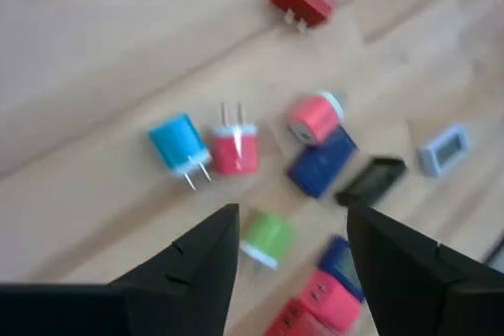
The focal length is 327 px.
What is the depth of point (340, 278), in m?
0.286
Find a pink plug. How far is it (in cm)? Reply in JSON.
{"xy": [314, 117], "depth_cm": 25.2}
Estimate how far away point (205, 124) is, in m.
0.239
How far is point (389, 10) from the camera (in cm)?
32.0
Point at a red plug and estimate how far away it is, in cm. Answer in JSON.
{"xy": [235, 149], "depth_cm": 22.1}
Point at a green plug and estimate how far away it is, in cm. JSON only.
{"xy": [266, 236], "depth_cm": 23.7}
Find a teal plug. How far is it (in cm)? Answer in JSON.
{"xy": [178, 144], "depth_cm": 20.3}
